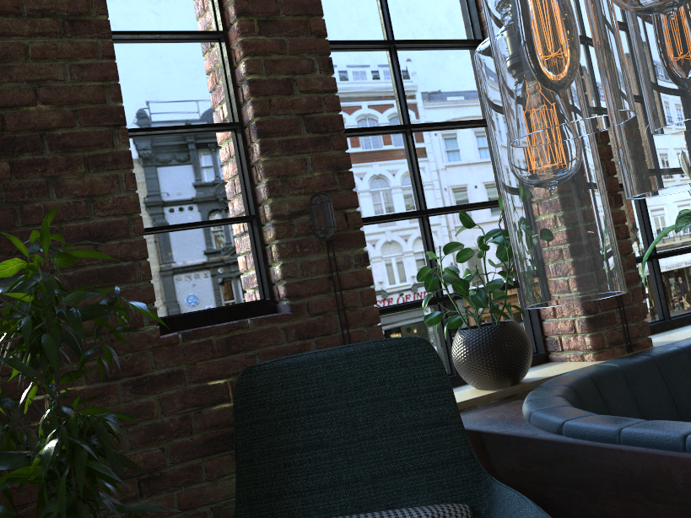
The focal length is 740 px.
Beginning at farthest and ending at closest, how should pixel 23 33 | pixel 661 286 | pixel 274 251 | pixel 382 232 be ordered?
pixel 661 286 → pixel 382 232 → pixel 274 251 → pixel 23 33

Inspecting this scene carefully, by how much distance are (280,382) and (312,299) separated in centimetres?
35

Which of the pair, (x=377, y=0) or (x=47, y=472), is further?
(x=377, y=0)

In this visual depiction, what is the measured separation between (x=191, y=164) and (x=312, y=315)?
2.02 feet

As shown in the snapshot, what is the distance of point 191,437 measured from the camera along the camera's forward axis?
6.92 ft

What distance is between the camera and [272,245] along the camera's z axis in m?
2.33

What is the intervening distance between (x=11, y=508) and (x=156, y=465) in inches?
17.0

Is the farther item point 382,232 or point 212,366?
point 382,232

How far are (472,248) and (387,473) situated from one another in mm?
1266

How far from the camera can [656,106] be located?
365 millimetres

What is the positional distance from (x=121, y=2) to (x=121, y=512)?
5.03 feet

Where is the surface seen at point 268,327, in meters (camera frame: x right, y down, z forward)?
(-0.23, 0.21, 2.26)

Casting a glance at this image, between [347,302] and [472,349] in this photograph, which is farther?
[472,349]

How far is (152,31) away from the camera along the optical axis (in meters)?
2.30

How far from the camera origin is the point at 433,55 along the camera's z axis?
306 cm

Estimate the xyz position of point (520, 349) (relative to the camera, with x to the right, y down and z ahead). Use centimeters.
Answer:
(61, 31, 262)

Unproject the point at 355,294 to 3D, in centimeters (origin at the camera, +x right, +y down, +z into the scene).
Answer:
(3, 11, 241)

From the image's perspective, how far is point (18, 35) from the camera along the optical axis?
1999mm

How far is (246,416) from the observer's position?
2042mm

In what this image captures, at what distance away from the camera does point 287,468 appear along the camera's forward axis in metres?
1.99

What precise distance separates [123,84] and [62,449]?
1.24 m

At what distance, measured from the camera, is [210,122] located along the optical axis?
7.87 ft

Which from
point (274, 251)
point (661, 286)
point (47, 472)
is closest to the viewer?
point (47, 472)
